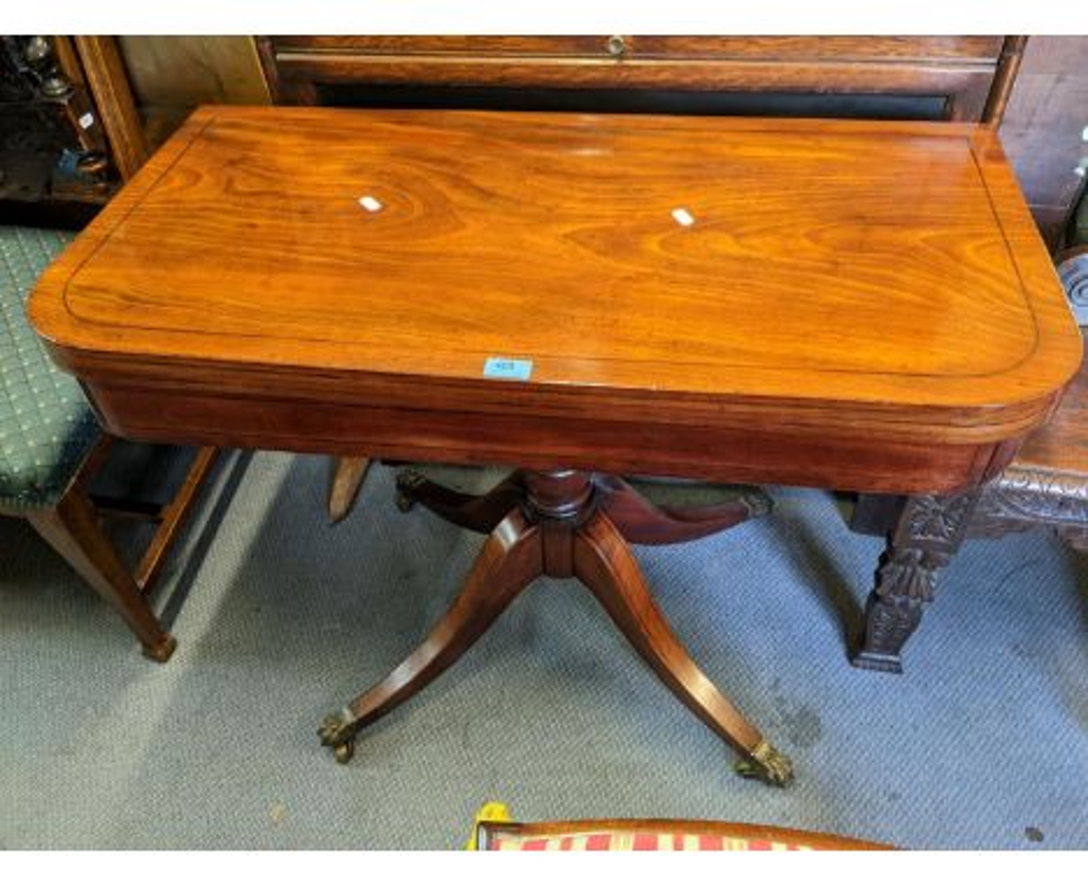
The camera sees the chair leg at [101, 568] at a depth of 1.57 m.
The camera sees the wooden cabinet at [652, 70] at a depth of 1.40 m.
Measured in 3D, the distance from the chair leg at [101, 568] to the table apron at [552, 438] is 0.73 m.
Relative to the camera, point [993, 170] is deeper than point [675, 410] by 0.17 m.
